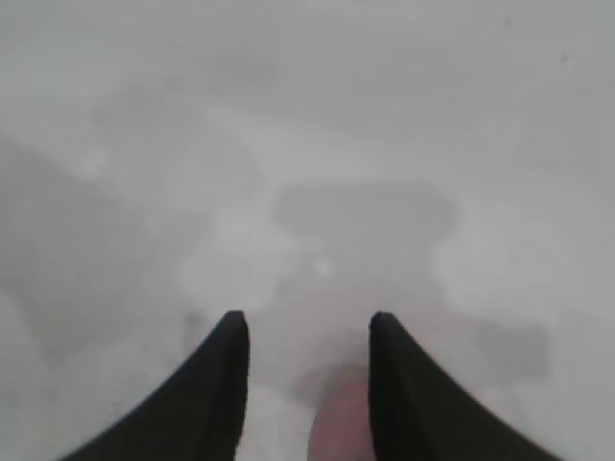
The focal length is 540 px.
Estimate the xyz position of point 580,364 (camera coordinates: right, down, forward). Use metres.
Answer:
(0.109, 0.053, 0.220)

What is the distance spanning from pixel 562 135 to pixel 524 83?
0.088ft

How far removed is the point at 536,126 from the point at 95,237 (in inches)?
7.80

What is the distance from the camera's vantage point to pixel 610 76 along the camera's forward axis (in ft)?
0.719

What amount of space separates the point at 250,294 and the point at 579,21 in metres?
0.179

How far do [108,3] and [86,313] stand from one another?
0.473ft

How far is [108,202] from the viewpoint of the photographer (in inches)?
9.78

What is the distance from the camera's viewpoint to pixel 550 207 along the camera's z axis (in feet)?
0.727

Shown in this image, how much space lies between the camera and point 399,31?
9.14 inches

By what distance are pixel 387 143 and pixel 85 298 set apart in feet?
0.504

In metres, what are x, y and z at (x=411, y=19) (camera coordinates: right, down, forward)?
(0.045, -0.091, 0.232)

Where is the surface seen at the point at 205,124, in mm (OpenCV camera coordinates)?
(-45, -48, 242)

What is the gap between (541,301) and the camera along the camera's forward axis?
222 mm

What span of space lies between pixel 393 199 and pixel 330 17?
85 millimetres

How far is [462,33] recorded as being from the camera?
0.228 meters

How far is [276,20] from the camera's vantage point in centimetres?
24.0

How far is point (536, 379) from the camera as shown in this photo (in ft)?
0.727

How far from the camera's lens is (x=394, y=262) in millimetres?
231
